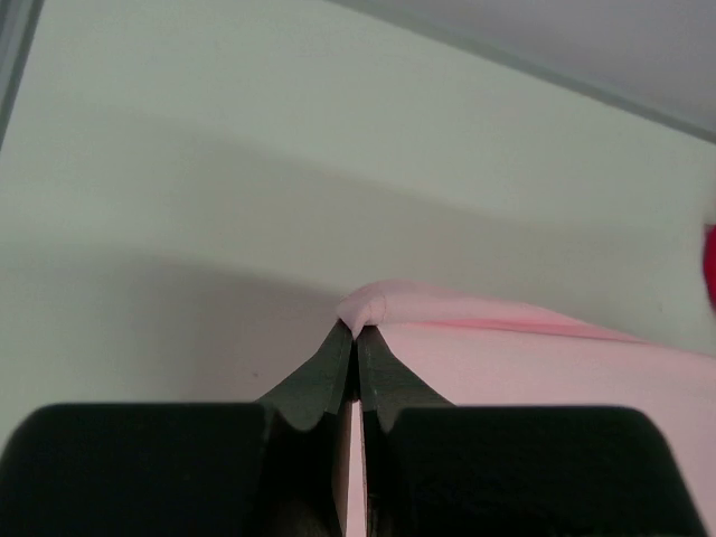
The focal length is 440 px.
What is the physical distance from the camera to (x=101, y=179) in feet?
1.362

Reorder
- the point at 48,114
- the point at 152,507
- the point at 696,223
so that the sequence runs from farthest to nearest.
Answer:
the point at 696,223 > the point at 48,114 > the point at 152,507

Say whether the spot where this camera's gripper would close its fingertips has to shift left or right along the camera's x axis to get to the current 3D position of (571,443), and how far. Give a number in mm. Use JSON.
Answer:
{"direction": "right", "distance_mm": 17}

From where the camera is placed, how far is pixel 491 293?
1.722 ft

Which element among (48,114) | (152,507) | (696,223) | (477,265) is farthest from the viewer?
(696,223)

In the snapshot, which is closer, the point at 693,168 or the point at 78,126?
the point at 78,126

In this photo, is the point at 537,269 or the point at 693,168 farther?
the point at 693,168

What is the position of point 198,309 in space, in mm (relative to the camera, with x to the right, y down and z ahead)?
(-158, 33, 426)

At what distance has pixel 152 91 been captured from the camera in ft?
1.447

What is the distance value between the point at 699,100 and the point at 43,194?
2.798ft

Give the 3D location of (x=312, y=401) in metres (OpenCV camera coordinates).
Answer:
(-0.009, 0.022, 0.078)

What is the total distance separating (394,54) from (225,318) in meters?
0.369

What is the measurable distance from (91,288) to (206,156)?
16.8 centimetres

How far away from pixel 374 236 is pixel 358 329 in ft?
1.198

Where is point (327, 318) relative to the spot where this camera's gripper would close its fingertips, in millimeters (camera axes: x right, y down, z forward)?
(-34, 28, 313)

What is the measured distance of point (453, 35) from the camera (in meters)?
0.569

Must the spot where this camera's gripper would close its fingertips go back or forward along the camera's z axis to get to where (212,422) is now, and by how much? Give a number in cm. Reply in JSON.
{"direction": "back", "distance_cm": 11.7}

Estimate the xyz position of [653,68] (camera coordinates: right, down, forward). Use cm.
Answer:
(40.2, -28.4, 59.5)

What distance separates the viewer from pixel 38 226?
0.395m

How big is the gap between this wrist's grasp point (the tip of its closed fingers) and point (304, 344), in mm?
313

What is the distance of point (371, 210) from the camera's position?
0.492m

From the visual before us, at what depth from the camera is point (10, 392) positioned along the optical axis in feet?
1.229

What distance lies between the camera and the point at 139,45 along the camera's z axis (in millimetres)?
443

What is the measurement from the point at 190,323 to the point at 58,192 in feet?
0.560

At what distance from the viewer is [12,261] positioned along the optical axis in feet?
1.267

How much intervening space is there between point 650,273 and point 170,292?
61.9cm

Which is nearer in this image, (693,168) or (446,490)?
(446,490)
